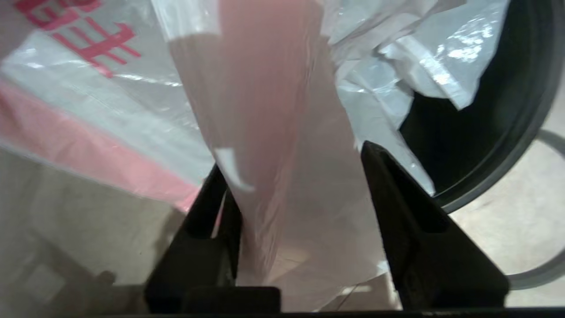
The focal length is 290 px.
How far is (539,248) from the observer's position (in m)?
0.460

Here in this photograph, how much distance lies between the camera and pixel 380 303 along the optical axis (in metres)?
0.491

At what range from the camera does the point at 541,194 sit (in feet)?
1.519

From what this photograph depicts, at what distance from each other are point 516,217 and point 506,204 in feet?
0.089

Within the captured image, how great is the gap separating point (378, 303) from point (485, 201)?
24.9 centimetres

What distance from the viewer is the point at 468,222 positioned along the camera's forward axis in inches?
18.75

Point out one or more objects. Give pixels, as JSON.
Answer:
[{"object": "bin", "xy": [494, 145]}]

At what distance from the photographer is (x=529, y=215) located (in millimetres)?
466

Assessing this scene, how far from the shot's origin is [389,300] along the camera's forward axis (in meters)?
0.482

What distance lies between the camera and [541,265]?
0.445 meters

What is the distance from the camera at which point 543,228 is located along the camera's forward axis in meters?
0.464

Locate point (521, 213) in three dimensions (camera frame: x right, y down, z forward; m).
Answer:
(0.396, 0.089, 0.468)

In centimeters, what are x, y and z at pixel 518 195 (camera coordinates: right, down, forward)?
(39.1, 6.0, 46.7)
